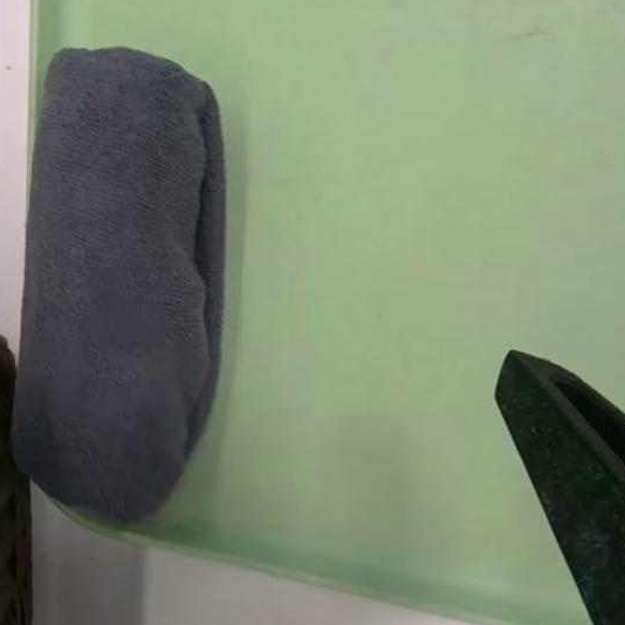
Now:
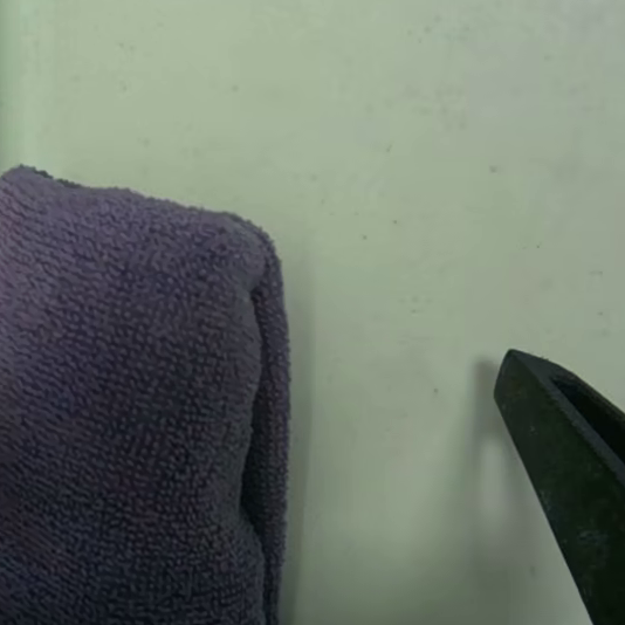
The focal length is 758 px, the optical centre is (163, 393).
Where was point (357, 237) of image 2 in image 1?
[238, 139]
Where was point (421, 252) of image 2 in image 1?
[274, 146]
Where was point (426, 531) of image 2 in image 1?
[286, 323]
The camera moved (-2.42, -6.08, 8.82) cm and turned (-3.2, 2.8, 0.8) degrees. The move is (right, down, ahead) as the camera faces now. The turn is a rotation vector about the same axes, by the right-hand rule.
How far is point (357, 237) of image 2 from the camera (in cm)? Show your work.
Same point in image 1: (238, 139)
Lens distortion: small
Without the rotation = (238, 139) rotated by (3.2, -2.8, -0.8) degrees = (198, 91)
Disparity in x = 198 - 357 = -159 px
Pixels from centre = 198 - 163 = 35 px
Depth = (focal length * move right - pixels from centre * move ahead) / disparity = (758 * (-2.42) - 35 * 8.82) / (-159) = (-1834.36 - 308.7) / (-159) = -2143.06 / (-159) = 13.5 cm
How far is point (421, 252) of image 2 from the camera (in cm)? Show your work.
Same point in image 1: (274, 146)
Lens distortion: small
Without the rotation = (274, 146) rotated by (3.2, -2.8, -0.8) degrees = (234, 99)
Disparity in x = 234 - 421 = -187 px
Pixels from centre = 234 - 163 = 71 px
Depth = (focal length * move right - pixels from centre * move ahead) / disparity = (758 * (-2.42) - 71 * 8.82) / (-187) = (-1834.36 - 626.22) / (-187) = -2460.58 / (-187) = 13.2 cm
